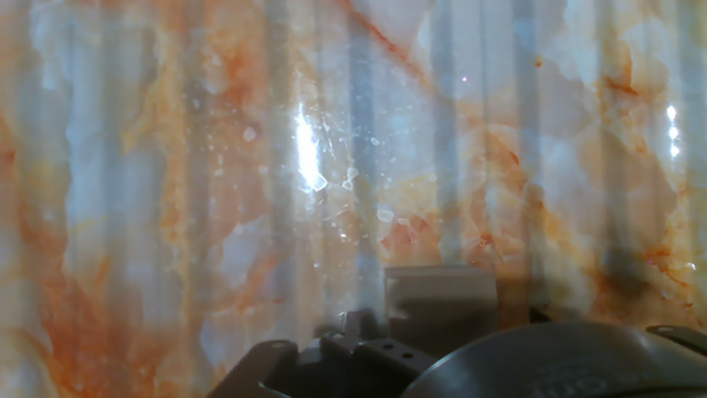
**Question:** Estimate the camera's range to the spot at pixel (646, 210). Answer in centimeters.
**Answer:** 27.2

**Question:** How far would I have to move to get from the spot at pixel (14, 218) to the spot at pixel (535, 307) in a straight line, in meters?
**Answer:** 0.283

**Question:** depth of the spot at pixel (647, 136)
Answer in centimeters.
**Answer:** 27.3

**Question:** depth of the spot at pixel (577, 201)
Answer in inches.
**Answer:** 10.7

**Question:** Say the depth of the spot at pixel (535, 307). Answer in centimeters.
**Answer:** 26.5

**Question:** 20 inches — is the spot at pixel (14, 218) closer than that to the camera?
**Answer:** yes

